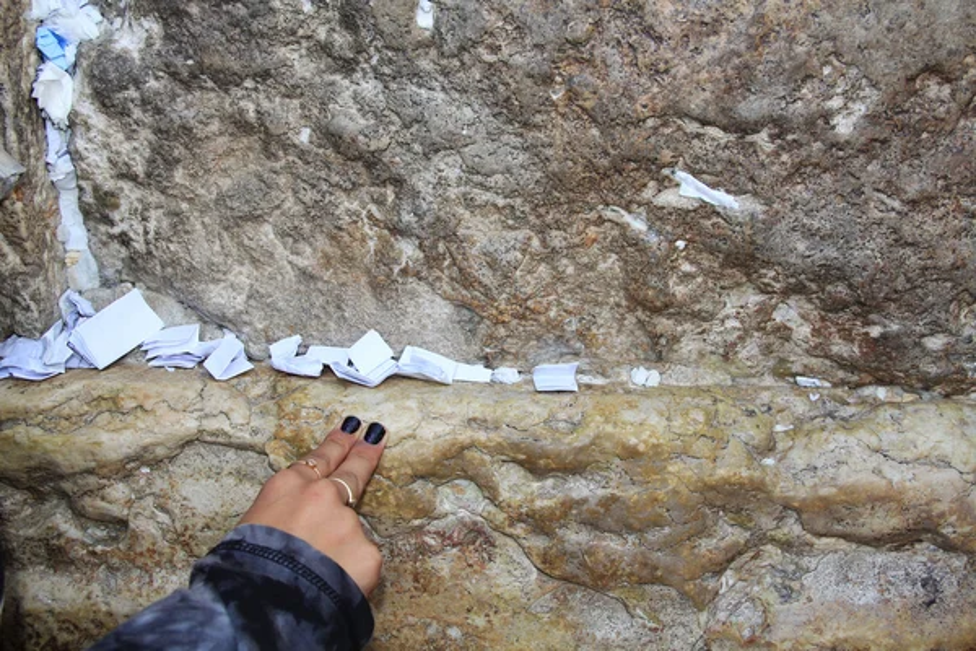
> is the folded paper note at (116, 331) thinner than 0.1 meters across
yes
> Could you tell me how long the folded paper note at (116, 331) is in the real world in m? Answer in a sentence.
In the real world, the longest dimension of the folded paper note at (116, 331) is about 0.07 meters.
> What's the camera depth reading for the folded paper note at (116, 331) in m? Answer in a sentence.
The range from the camera to the folded paper note at (116, 331) is 1.20 meters.
